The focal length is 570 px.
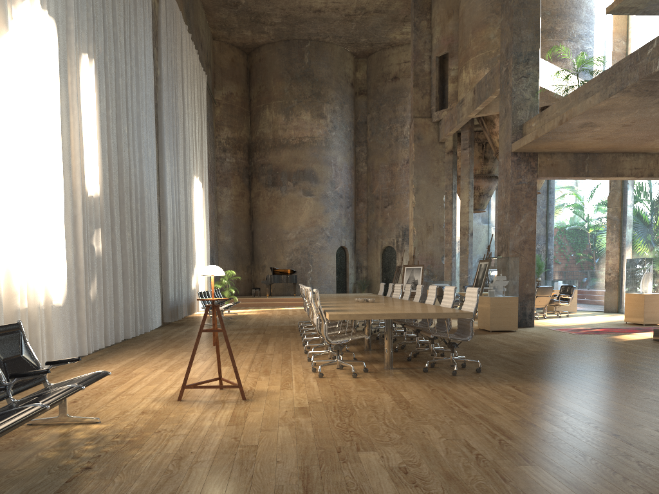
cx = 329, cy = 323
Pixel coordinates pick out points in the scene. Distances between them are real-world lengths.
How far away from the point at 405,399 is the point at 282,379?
169 centimetres

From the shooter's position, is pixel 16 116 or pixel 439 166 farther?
pixel 439 166

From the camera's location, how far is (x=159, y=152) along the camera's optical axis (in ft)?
45.0

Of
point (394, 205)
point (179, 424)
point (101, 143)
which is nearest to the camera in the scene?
point (179, 424)

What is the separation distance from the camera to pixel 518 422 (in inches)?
176

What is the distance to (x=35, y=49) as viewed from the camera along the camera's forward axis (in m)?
6.57

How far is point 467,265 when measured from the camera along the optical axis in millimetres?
18640

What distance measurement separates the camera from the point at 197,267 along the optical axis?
1807 centimetres

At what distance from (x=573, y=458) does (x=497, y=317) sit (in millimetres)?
8397

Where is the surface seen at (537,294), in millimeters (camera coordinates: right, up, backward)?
(5437, 762, -14771)

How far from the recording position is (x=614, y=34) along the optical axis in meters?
16.8

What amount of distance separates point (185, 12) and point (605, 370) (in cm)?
1689

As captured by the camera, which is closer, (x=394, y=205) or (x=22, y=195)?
(x=22, y=195)

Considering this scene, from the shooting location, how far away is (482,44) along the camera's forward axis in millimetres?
15802

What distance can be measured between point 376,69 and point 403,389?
24007 mm

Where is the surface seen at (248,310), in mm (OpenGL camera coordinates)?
(-2922, 474, -20459)

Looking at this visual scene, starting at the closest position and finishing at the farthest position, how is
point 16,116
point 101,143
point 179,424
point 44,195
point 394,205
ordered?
point 179,424
point 16,116
point 44,195
point 101,143
point 394,205

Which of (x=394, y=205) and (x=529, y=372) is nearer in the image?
(x=529, y=372)

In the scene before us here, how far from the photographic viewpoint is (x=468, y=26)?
16.3 m

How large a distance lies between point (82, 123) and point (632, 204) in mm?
30312

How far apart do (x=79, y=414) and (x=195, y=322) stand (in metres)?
10.2

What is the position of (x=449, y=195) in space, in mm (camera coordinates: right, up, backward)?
(4316, 4613, -20338)

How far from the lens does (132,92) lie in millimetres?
10787
